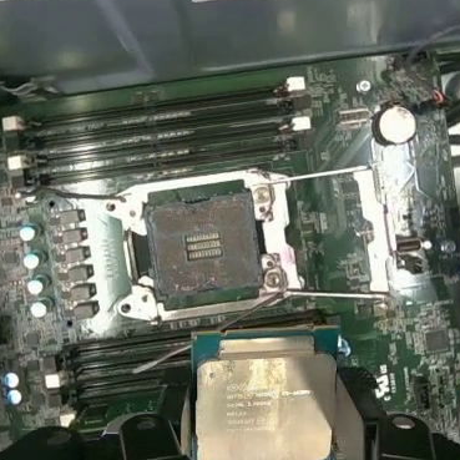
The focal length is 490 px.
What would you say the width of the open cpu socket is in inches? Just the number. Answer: 3.4
